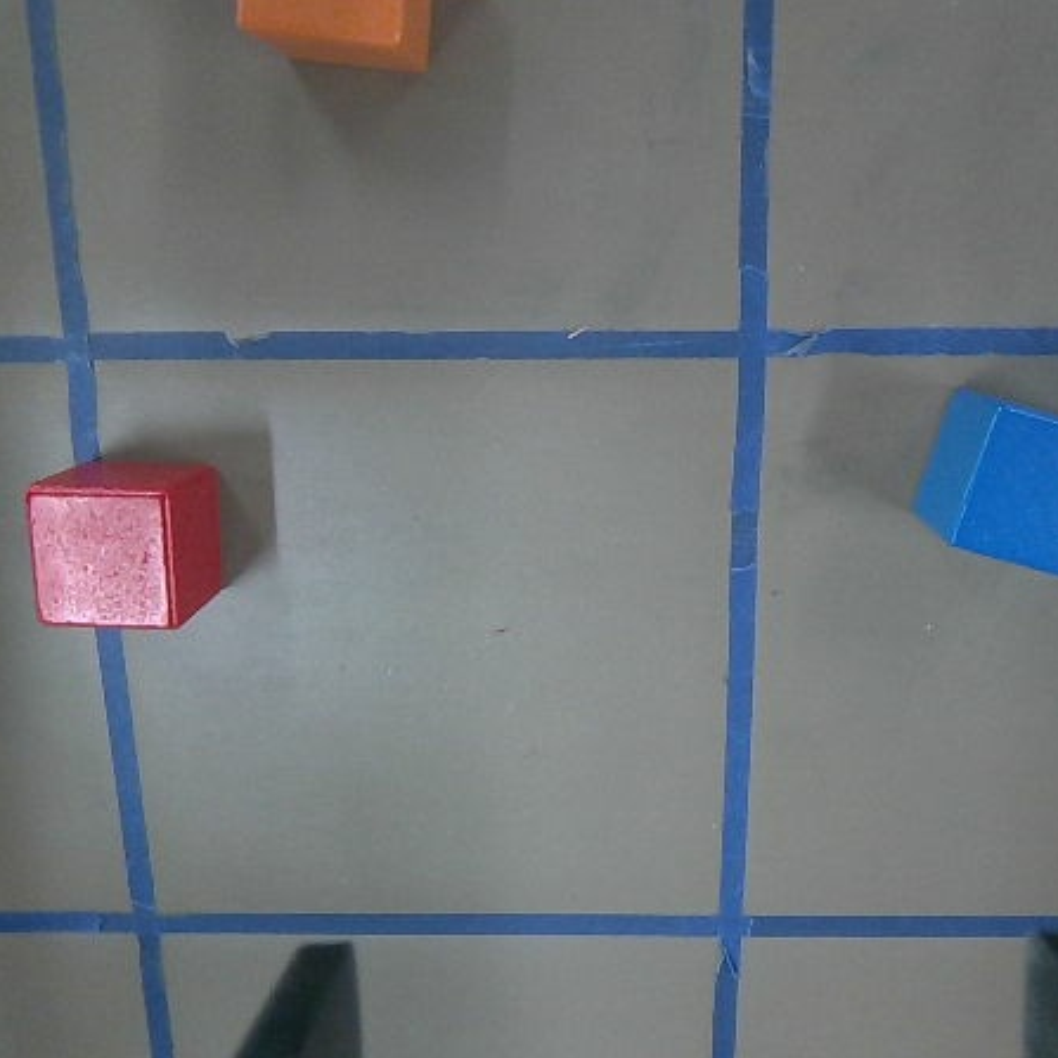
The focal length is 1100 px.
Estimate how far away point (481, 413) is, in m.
0.404
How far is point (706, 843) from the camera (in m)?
0.450
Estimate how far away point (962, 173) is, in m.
0.381
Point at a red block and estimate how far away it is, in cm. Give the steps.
Pixel: (121, 531)
Edges: (31, 544), (218, 544)
Apparent span = 218 − 31 = 187 px
Actual span ≈ 6.2 cm
Depth = focal length × actual span / apparent span = 1100 × 6.2 / 187 = 36.5 cm
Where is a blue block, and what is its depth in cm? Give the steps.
Pixel: (1021, 488)
Edges: (1001, 557), (1045, 415)
Apparent span = √((1045 − 1001)² + (557 − 415)²) = 149 px
Actual span ≈ 4.8 cm
Depth = focal length × actual span / apparent span = 1100 × 4.8 / 149 = 35.4 cm
